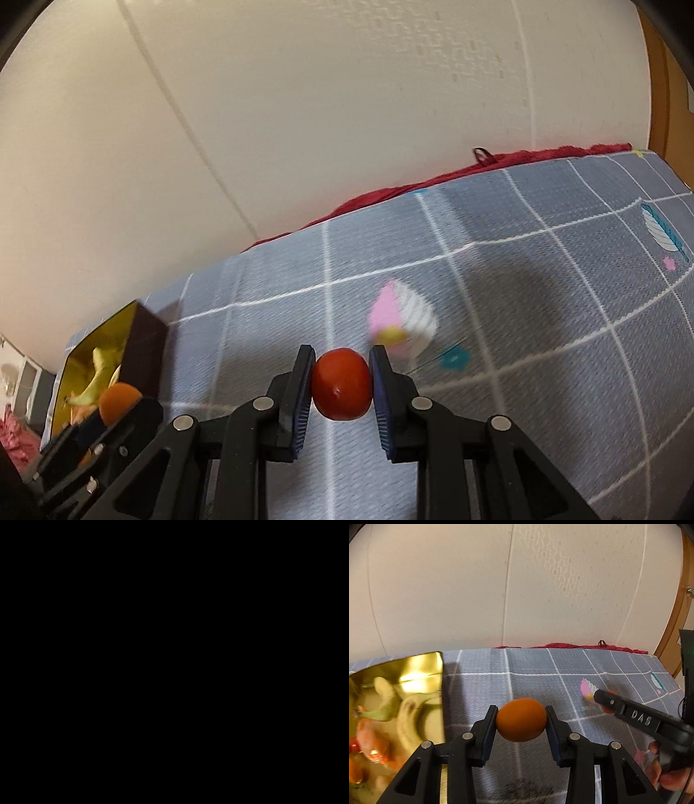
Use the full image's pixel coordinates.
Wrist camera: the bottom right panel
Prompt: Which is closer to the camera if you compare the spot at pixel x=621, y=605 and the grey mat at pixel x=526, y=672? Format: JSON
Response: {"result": "grey mat at pixel x=526, y=672"}

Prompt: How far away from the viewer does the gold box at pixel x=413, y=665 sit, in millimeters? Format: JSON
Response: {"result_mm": 207}

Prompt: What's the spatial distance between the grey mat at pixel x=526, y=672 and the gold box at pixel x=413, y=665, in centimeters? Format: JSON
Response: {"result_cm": 22}

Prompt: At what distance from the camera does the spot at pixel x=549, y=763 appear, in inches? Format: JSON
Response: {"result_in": 6}

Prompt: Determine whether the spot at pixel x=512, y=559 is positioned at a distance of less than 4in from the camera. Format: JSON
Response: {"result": false}

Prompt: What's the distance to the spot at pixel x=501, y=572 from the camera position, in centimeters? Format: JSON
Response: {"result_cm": 25}

